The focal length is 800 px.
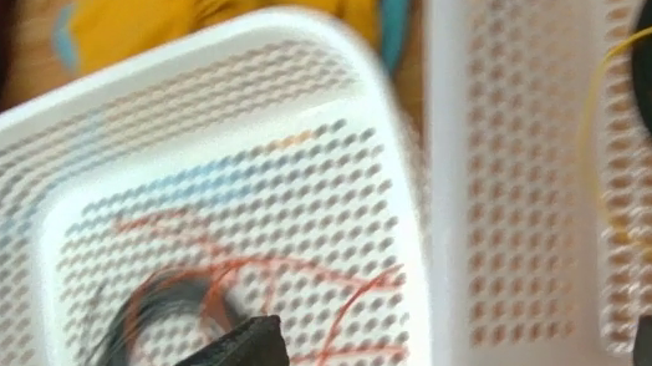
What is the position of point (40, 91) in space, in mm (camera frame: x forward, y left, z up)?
(714, 229, 73)

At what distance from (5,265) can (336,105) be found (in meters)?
0.262

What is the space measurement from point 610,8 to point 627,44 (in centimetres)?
2.4

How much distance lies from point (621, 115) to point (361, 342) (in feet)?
0.617

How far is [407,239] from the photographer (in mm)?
351

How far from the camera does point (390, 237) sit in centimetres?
44.8

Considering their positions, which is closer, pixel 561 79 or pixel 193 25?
pixel 561 79

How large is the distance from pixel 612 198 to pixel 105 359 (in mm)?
345

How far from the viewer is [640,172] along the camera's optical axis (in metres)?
0.377

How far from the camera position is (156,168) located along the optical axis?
0.548m

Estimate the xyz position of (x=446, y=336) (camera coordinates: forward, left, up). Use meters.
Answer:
(0.320, -0.049, -0.062)

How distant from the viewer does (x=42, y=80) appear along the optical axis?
0.720m

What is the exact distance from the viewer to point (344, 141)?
0.473m

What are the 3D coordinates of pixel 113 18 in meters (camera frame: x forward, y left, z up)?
(0.598, 0.142, 0.113)

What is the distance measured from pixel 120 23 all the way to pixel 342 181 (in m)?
0.219

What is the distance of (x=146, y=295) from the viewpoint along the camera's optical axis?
0.531 meters

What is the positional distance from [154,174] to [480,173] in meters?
0.275

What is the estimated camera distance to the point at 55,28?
706mm

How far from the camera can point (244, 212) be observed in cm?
50.6
